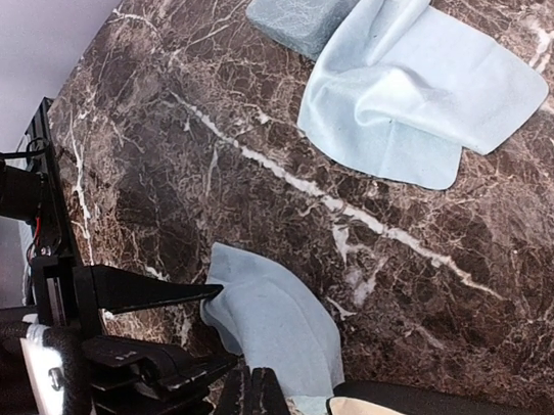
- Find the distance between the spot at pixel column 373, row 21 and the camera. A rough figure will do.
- 18 cm
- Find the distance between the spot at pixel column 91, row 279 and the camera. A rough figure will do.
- 14 cm
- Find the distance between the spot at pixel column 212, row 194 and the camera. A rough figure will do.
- 23 cm
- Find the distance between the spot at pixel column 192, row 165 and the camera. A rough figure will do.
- 25 cm
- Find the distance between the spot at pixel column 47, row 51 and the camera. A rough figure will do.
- 42 cm
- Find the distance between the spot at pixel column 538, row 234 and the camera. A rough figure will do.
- 13 cm
